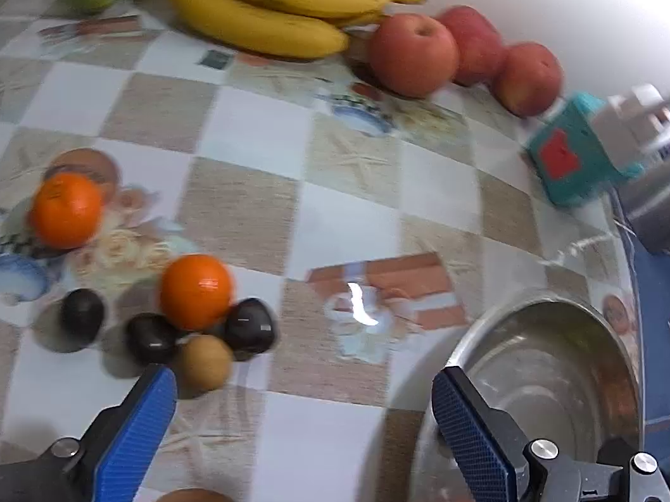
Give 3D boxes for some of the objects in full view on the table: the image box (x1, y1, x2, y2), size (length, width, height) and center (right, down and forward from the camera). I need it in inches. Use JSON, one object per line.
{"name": "black round fruit", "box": [60, 289, 106, 345], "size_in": [0.9, 0.8, 0.9], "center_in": [-4.6, 1.2, 6.1]}

